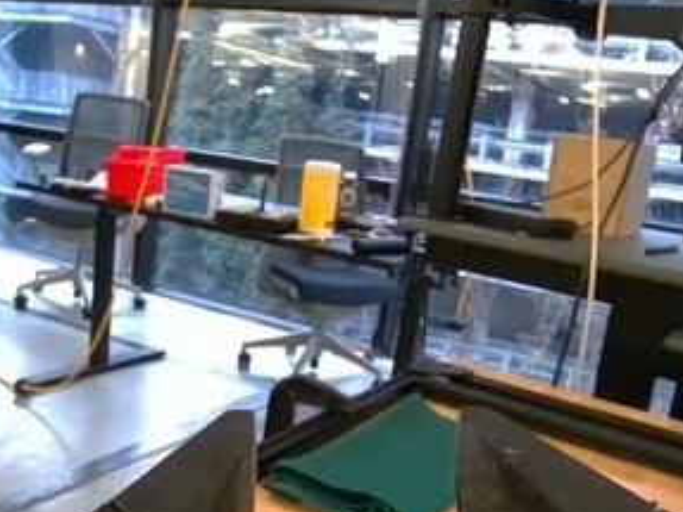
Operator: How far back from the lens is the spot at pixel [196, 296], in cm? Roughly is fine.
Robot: approx. 361 cm
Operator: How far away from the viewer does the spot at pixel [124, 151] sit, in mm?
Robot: approx. 2404 mm
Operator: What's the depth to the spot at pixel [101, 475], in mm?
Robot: approx. 1998 mm
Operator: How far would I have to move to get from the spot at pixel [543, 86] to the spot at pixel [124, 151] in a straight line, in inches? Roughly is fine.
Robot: approx. 62 in
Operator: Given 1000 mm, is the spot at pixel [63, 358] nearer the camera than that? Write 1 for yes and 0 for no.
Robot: 0
